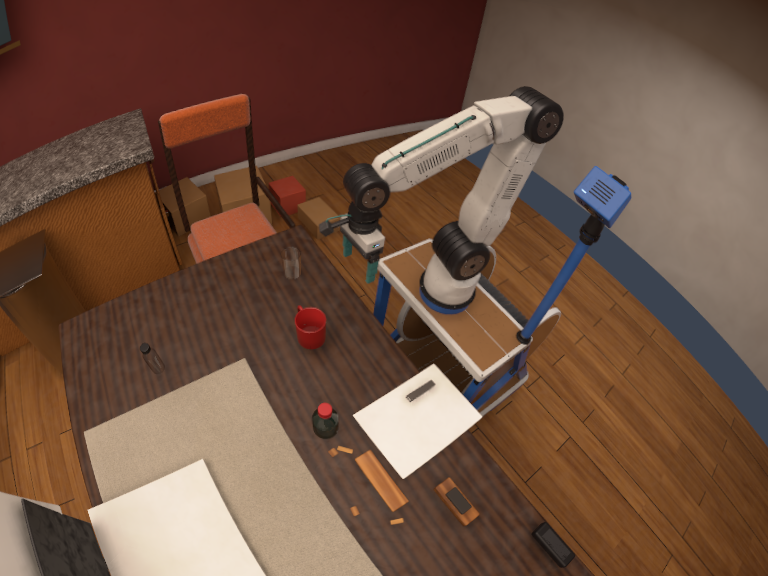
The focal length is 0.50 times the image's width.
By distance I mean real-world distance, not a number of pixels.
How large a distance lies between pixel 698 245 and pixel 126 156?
394.8 cm

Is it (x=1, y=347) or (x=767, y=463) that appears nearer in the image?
(x=1, y=347)

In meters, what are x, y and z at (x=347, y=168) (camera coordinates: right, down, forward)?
(-0.313, -1.025, 3.146)

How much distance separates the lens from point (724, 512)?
1.401m

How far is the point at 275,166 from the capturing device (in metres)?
3.063

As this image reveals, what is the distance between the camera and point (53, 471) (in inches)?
48.51

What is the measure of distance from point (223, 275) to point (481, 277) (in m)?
1.027

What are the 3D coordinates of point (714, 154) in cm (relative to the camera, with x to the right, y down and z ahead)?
(252.4, -101.9, 200.2)

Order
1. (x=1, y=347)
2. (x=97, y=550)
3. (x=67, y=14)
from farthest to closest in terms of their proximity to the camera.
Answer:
1. (x=1, y=347)
2. (x=67, y=14)
3. (x=97, y=550)

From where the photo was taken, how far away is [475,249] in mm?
977

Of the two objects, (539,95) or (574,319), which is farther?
(574,319)

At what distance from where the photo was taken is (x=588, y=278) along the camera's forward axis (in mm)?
2608

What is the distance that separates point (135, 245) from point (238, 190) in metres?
0.769

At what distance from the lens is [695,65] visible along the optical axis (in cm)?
181.6

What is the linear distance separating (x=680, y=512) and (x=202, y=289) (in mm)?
2665

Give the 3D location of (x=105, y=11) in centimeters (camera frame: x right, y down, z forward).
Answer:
(-171.5, -170.2, 144.7)

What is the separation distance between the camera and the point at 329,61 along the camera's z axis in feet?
8.950

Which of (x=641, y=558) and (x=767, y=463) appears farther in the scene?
(x=767, y=463)

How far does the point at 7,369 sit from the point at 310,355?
2.167m

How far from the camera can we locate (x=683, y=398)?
1.962 m

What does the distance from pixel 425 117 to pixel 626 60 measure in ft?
7.131

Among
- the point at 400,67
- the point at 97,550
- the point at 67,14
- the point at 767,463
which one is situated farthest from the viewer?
the point at 400,67

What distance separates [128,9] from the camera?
5.047ft
